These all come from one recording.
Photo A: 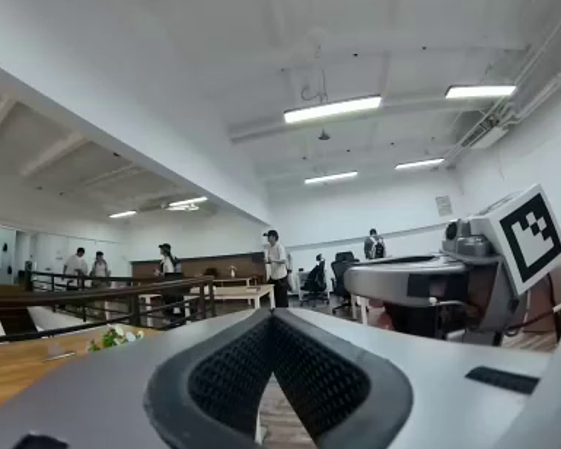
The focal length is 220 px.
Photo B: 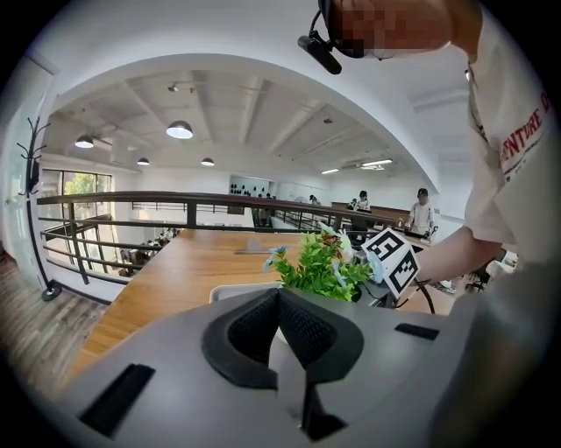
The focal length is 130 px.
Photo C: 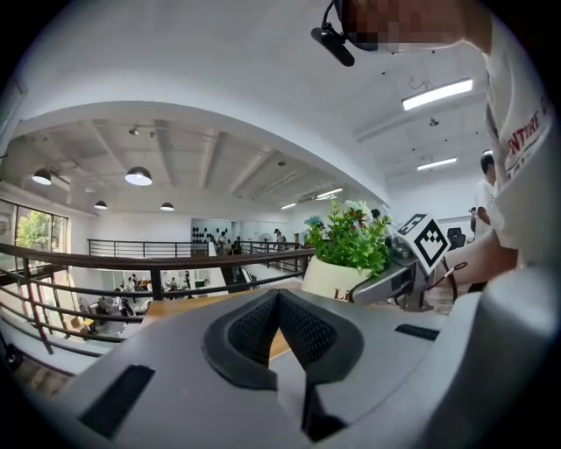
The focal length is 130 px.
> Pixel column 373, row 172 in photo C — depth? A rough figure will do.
Roughly 3.1 metres.
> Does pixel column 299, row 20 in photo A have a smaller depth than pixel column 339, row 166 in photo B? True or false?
True.
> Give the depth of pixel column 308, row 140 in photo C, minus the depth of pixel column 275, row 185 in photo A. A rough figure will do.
-5.0 metres.
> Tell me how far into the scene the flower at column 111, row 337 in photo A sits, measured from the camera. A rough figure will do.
Roughly 0.7 metres.
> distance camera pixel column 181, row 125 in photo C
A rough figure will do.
Roughly 2.2 metres.
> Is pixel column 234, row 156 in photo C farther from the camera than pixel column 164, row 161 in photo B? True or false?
False.
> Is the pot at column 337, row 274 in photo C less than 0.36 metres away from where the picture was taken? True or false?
True.
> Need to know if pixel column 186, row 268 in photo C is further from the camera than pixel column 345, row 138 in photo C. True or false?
False.
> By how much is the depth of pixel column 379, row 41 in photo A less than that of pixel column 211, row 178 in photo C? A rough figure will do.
2.9 metres.
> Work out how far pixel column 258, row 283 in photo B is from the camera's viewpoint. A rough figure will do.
Roughly 0.3 metres.
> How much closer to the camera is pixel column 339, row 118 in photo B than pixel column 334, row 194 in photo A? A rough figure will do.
3.4 metres.
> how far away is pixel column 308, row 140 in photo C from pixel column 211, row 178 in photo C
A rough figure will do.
Roughly 4.8 metres.
